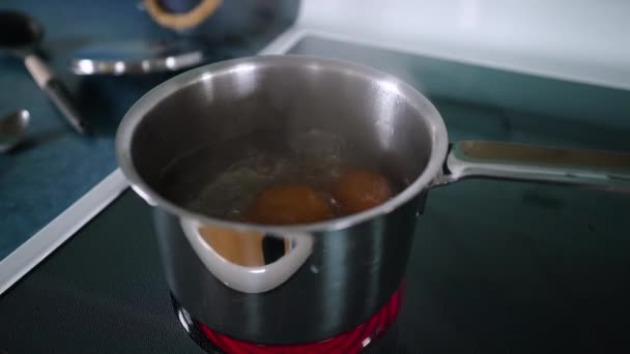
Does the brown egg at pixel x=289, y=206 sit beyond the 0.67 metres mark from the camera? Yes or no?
no
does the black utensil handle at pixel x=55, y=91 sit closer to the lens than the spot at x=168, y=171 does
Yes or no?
no
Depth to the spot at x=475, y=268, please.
52 centimetres
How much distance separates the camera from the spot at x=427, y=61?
72 centimetres
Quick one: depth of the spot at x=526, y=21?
71 centimetres
